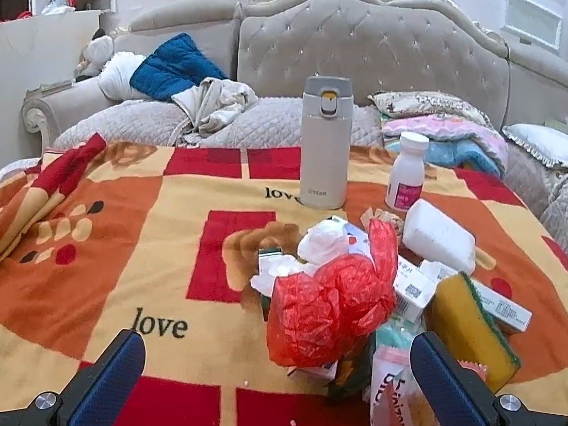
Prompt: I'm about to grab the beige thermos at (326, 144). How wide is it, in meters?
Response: Around 0.061 meters.

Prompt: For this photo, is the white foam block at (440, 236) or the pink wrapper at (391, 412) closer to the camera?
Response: The pink wrapper.

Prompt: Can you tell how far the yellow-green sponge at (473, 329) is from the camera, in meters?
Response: Around 0.188 meters.

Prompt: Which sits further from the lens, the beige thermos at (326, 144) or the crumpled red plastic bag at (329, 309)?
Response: The beige thermos.

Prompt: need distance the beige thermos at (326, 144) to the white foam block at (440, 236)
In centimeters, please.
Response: Around 17.0 centimeters.

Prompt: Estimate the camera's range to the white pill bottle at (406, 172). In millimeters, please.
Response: Around 389 millimeters.

